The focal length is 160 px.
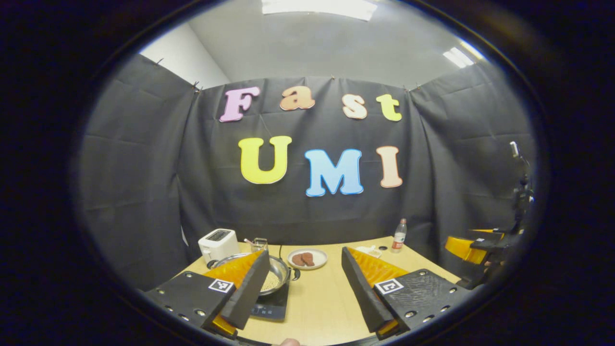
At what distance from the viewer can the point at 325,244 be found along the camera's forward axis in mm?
984

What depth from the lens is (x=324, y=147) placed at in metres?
1.01

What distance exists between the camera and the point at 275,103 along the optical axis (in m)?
0.99

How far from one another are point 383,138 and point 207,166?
51.95 inches

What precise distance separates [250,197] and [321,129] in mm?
707

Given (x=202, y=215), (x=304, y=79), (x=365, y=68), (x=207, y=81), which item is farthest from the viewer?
(x=365, y=68)

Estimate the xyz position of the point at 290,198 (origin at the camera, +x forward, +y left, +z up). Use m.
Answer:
(0.974, 0.105, -0.157)

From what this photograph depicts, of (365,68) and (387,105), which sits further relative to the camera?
(365,68)

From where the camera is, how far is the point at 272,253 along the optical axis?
2.679ft

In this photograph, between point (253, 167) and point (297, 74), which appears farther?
point (297, 74)

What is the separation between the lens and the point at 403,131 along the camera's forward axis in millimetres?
1058

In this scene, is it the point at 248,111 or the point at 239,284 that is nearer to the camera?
the point at 239,284

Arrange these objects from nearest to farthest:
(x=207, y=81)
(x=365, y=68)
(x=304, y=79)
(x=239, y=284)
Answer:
1. (x=239, y=284)
2. (x=304, y=79)
3. (x=207, y=81)
4. (x=365, y=68)

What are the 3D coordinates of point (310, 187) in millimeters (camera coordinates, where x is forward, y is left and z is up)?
(986, -19, -77)

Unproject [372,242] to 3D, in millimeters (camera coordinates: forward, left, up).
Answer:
(923, -463, -533)

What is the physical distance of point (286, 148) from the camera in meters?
0.98

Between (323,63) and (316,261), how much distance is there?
8.211 feet

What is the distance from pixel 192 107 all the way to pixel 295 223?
1.37 metres

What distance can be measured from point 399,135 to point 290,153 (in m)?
0.89

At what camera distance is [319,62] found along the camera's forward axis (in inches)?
62.14

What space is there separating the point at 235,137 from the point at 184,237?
995 millimetres

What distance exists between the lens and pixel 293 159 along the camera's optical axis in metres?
0.98

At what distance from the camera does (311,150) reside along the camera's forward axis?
997mm
